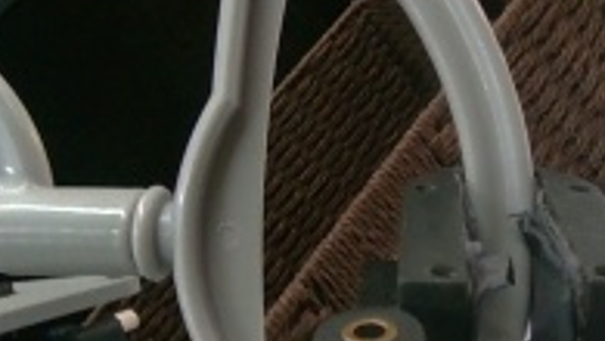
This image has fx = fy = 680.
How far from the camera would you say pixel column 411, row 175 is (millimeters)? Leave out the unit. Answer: 293
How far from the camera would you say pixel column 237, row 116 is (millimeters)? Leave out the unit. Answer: 92
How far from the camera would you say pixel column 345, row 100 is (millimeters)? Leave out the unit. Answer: 543
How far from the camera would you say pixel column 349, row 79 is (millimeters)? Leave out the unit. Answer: 542
